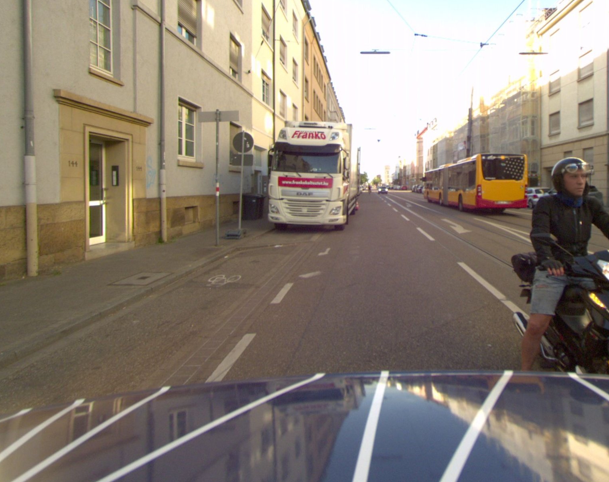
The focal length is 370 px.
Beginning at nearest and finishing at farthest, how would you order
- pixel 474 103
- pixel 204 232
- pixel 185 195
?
1. pixel 185 195
2. pixel 204 232
3. pixel 474 103

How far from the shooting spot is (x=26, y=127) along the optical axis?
642cm

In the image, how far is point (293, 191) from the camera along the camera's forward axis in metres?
11.7

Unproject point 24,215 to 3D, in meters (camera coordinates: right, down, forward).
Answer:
(-3.99, -0.46, 6.50)

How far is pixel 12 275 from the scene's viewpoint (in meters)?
6.59

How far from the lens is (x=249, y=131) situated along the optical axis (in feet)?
54.0

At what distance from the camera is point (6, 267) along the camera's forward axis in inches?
255

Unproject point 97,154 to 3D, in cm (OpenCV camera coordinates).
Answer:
(-418, -188, 869)

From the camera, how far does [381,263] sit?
7802mm

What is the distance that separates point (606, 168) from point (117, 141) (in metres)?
24.6

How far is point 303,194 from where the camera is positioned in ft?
38.2

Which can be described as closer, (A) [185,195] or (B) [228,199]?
(A) [185,195]

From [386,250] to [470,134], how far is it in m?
38.2

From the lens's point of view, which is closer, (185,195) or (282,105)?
(185,195)

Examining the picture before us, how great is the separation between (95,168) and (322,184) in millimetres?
5603

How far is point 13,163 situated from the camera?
6.38 meters

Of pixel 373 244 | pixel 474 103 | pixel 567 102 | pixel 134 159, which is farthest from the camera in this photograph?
pixel 474 103

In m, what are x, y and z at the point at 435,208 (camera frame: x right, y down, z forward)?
(8.99, -2.12, 23.45)

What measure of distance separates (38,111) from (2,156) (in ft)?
3.10

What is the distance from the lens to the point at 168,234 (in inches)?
416

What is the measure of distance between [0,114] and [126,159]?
2692mm

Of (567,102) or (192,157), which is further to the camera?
(567,102)

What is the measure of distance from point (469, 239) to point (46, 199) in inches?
374
